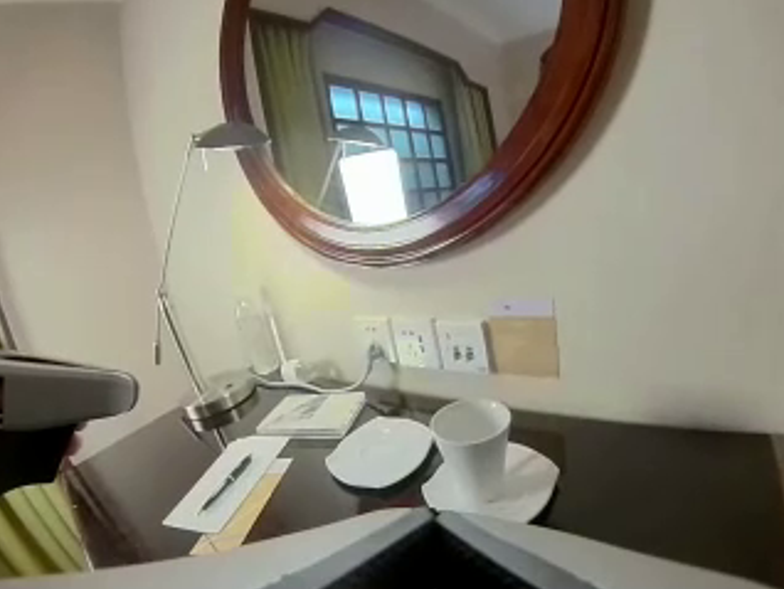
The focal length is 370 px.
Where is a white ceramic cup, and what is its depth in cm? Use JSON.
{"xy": [469, 430], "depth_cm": 40.7}
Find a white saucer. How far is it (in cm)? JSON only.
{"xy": [383, 452], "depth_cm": 50.7}
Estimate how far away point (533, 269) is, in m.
0.481
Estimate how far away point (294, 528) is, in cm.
39.8
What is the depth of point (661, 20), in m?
0.294
